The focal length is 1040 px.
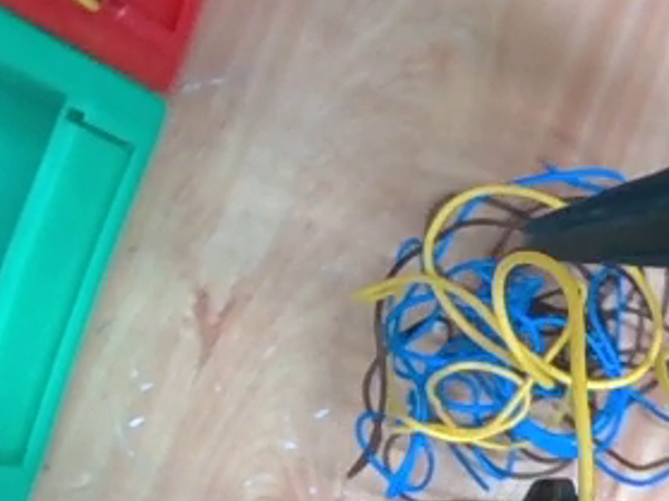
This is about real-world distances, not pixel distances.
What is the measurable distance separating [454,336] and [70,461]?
4.78 inches

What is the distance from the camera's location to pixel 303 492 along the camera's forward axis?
1.099 feet

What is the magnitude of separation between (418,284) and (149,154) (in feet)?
0.29

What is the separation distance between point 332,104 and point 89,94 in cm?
8.0

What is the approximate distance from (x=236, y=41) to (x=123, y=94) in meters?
0.06

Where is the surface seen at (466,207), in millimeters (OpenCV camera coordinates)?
(43, -14, 340)

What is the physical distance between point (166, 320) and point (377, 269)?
65 mm

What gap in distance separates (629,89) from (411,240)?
0.09m

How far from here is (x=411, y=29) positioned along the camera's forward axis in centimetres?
34.1

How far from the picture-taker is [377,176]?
0.34 meters

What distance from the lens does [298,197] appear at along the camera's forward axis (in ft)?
1.11

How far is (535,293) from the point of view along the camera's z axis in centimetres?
33.2

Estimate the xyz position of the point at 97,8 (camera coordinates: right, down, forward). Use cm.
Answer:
(-5.4, -5.7, 27.8)

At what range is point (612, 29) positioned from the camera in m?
0.35

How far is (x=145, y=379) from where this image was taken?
0.33 m

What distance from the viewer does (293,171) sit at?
0.34 meters

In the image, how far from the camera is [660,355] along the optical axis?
0.34 metres

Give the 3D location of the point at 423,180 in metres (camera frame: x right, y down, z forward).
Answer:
(0.029, -0.022, 0.340)
